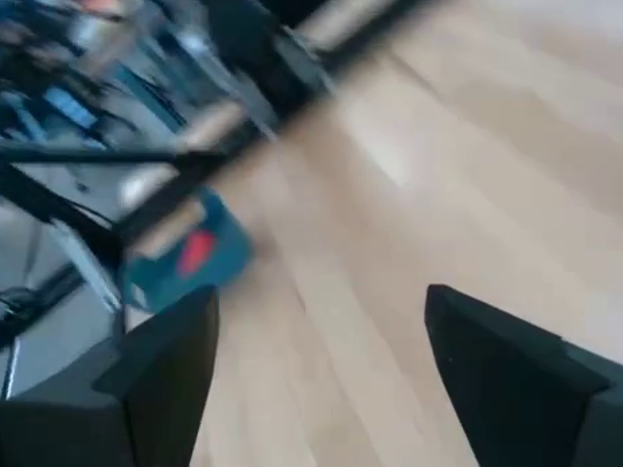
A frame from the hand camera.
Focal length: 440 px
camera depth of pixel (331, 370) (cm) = 37.0
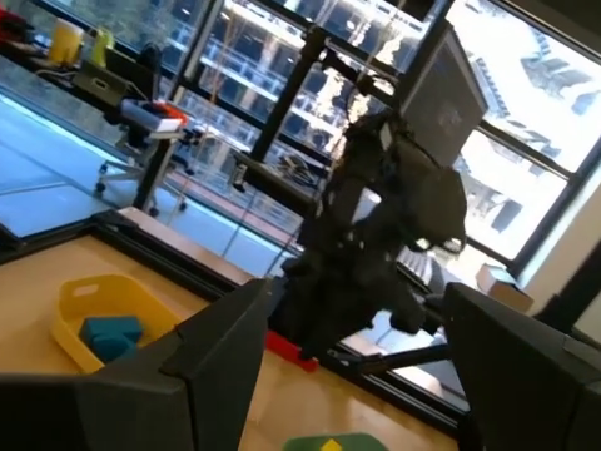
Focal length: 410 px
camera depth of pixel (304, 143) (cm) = 327.1
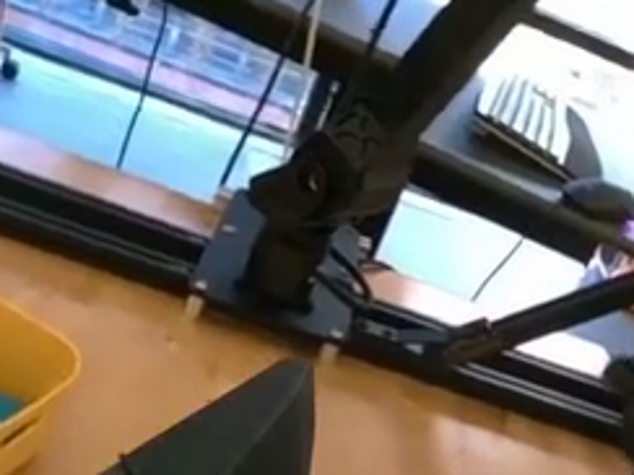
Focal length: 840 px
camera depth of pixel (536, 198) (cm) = 97.1
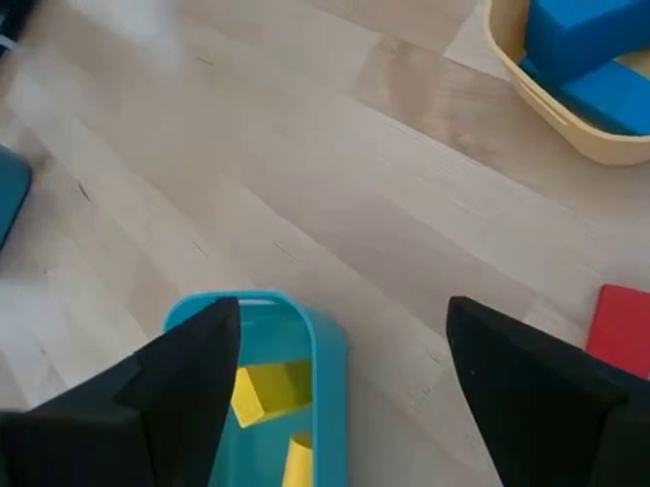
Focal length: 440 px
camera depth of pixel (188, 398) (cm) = 7.0
